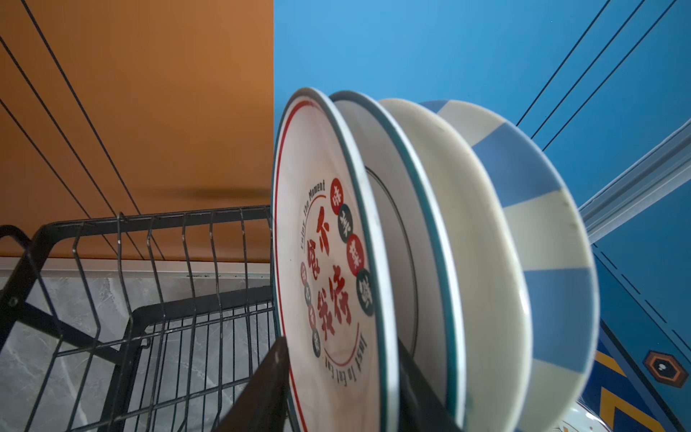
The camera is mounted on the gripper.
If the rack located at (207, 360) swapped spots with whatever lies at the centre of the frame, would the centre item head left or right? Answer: left
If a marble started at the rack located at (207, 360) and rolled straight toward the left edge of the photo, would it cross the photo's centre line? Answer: no
